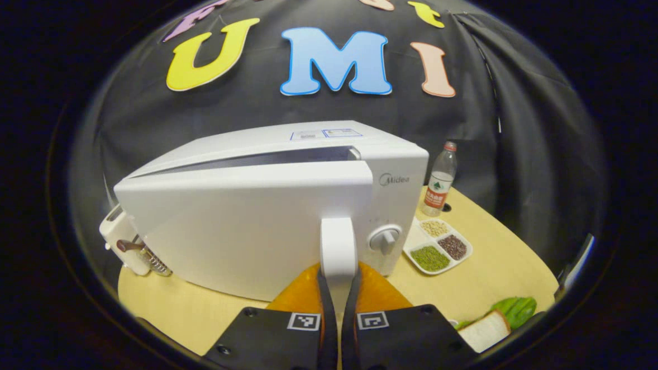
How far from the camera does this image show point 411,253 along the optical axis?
32.1 centimetres

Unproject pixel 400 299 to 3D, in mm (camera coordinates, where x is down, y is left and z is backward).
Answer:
(74, -40, -76)

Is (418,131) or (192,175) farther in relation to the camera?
(418,131)

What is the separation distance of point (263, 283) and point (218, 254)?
7.4cm

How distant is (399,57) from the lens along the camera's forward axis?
42.8 centimetres

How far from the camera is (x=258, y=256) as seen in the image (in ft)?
0.509

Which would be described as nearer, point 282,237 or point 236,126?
point 282,237

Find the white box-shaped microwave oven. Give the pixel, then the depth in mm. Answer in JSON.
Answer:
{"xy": [246, 217], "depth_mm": 130}

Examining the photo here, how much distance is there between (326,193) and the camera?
0.123 meters

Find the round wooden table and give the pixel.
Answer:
(497, 273)

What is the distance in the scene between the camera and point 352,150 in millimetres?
161

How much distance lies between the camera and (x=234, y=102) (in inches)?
16.12

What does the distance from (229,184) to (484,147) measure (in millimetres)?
910

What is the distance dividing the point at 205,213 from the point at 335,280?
125mm

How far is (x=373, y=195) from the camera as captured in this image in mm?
169

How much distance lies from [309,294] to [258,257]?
3.54 inches

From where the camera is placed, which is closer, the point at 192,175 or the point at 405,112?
the point at 192,175

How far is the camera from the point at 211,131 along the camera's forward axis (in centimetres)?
42.1

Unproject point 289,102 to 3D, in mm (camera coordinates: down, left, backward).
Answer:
(-270, 114, -453)
